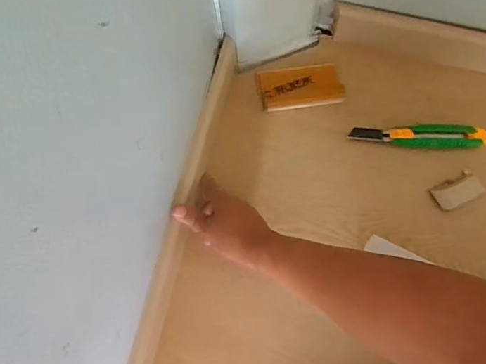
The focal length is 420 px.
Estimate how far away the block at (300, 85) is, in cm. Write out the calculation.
Edge pixels: (260, 93), (341, 82)
Real size ~ 12.7 cm
Apparent size = sqrt((341 - 260)**2 + (93 - 82)**2) = 82 px
Distance = focal length * real size / apparent size = 420 * 12.7 / 82 = 65.0 cm
